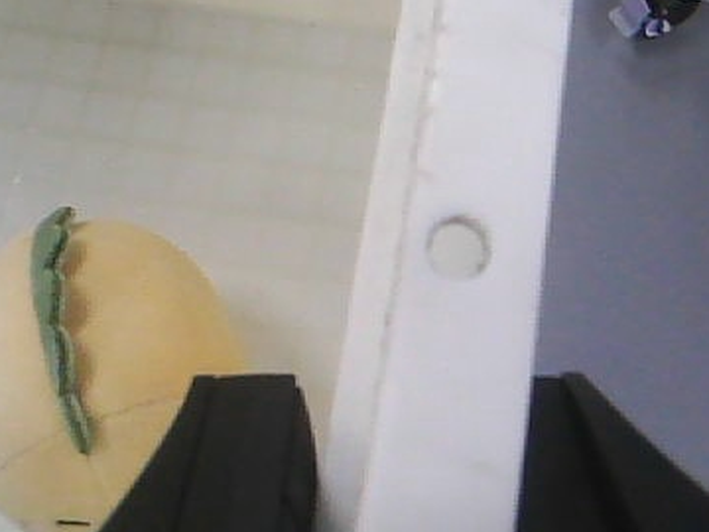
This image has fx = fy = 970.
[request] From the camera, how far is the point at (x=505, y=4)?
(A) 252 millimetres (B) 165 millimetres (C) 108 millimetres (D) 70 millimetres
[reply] C
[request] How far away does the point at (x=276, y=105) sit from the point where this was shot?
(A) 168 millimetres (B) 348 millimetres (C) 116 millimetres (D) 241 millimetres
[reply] B
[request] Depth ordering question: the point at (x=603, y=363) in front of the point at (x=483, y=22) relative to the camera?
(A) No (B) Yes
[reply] A
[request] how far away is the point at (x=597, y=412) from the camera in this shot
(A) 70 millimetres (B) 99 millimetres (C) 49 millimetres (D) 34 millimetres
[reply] B
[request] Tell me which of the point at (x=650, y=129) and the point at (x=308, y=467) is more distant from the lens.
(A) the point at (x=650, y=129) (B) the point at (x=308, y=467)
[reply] A
